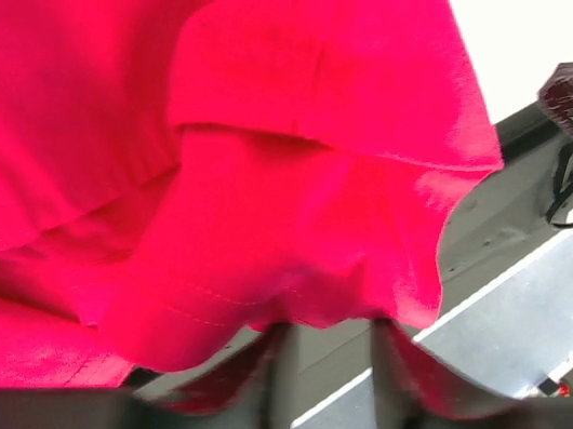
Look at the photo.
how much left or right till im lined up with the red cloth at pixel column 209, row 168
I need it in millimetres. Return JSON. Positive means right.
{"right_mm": -30}

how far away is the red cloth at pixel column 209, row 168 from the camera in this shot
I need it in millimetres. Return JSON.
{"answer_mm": 104}

